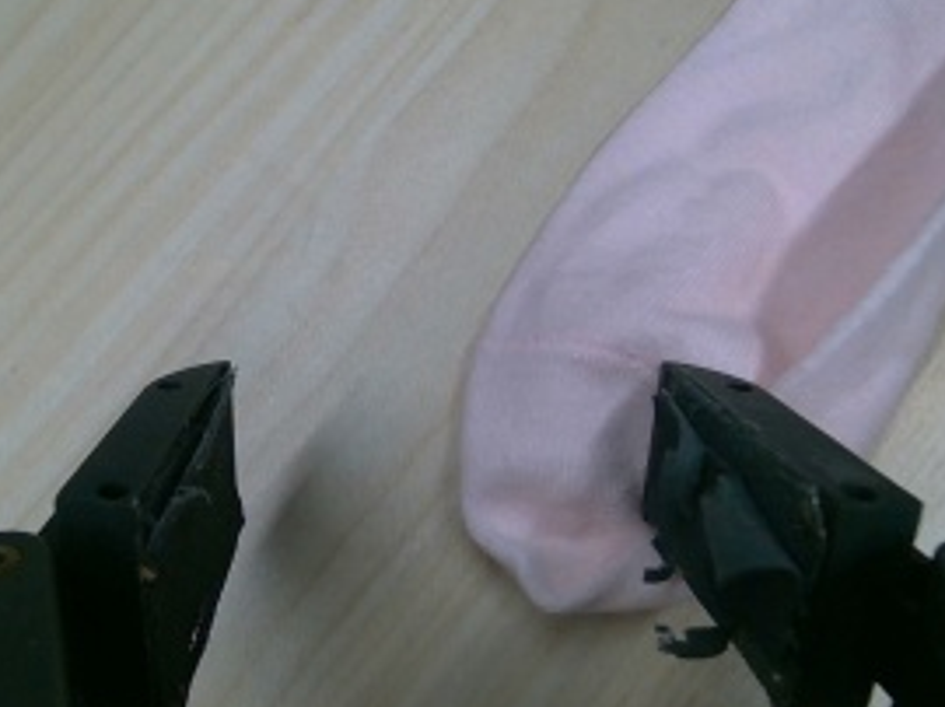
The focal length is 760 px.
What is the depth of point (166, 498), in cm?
7.4
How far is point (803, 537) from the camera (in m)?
0.068
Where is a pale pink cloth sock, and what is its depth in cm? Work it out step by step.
Pixel: (782, 211)
Edge pixels: (615, 141), (926, 349)
Span in the image = sqrt((926 - 615)^2 + (349 - 141)^2) = 374 px
Real span: about 5.6 cm
Distance = focal length * real span / span in the image = 760 * 5.6 / 374 = 11.4 cm
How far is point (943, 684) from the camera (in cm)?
6.0
